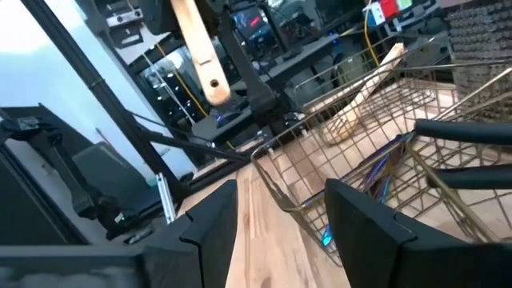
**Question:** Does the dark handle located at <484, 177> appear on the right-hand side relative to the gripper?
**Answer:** yes

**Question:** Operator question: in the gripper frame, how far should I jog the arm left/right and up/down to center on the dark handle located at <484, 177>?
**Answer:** Right: 153 mm; down: 32 mm.

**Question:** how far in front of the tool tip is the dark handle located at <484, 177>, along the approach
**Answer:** 71 mm.

